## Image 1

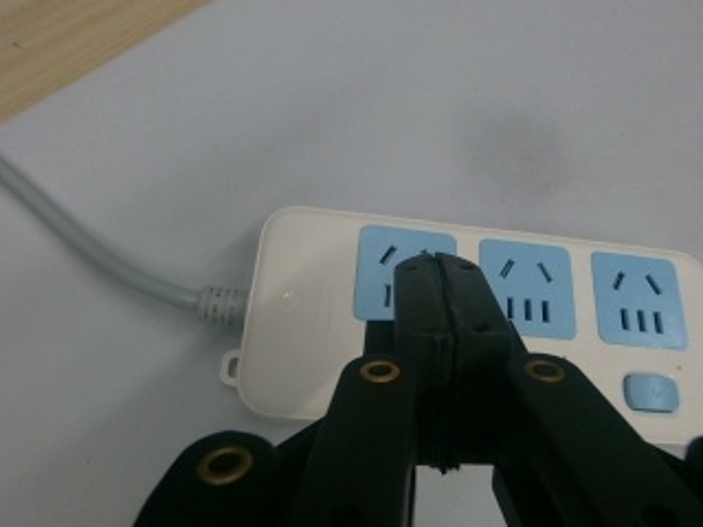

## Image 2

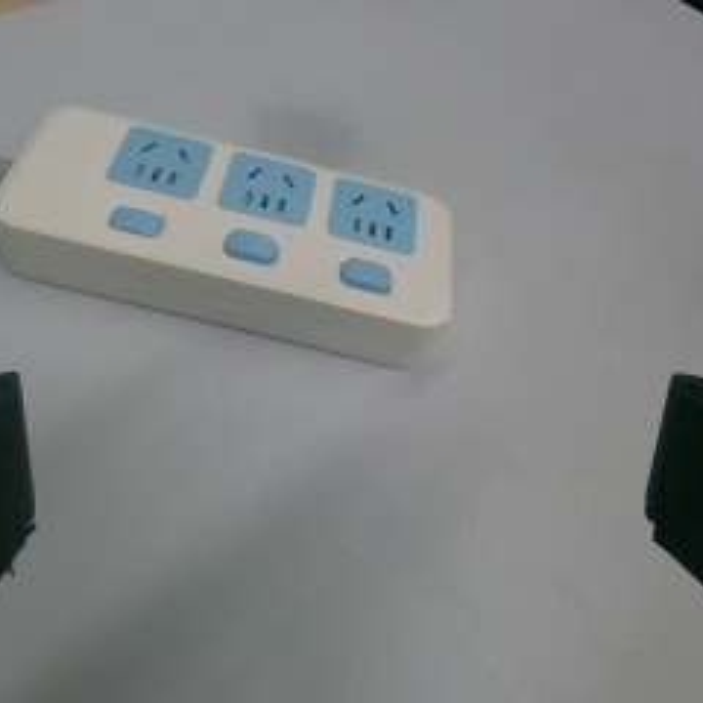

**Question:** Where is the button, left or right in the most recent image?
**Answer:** left

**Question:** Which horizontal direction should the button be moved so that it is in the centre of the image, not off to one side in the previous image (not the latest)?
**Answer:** left

